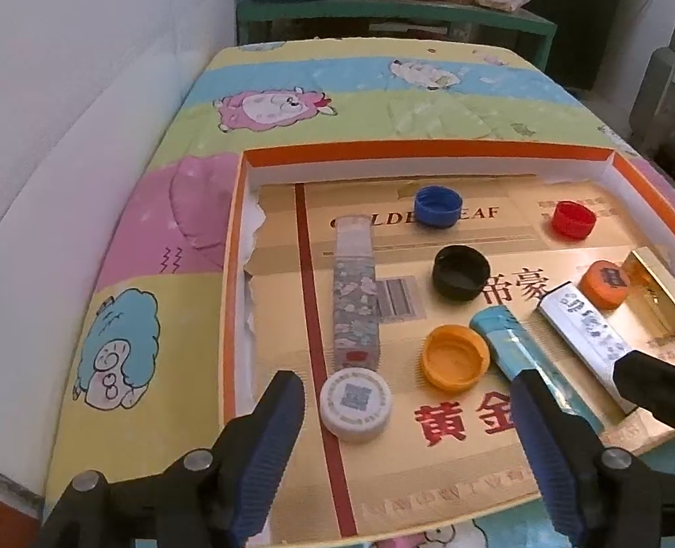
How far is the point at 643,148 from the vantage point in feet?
4.007

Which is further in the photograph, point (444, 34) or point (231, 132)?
point (444, 34)

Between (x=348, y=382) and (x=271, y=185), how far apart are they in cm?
16.0

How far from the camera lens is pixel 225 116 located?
37.3 cm

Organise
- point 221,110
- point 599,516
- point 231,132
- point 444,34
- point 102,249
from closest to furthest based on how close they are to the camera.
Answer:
1. point 599,516
2. point 102,249
3. point 231,132
4. point 221,110
5. point 444,34

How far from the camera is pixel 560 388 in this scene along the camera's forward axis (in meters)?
0.158

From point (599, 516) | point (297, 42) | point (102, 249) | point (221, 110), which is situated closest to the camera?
point (599, 516)

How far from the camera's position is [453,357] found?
18.1 cm

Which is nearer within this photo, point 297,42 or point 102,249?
point 102,249

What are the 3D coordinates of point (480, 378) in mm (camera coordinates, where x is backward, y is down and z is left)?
(-176, 48, -64)

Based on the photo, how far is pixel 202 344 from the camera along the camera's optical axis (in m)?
0.196

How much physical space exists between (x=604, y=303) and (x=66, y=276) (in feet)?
1.019

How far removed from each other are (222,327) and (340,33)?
1.597m

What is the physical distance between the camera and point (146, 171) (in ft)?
1.031

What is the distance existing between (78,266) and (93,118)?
101mm

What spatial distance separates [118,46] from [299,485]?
324mm

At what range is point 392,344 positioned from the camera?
19.2 cm

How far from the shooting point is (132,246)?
0.809 feet

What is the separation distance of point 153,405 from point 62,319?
80mm

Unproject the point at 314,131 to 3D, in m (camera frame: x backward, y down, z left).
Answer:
(-0.344, -0.123, 0.023)

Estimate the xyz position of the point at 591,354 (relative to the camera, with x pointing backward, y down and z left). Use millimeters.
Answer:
(-172, 41, -123)

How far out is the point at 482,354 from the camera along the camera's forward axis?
0.573ft

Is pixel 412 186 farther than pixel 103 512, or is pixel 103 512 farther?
pixel 412 186
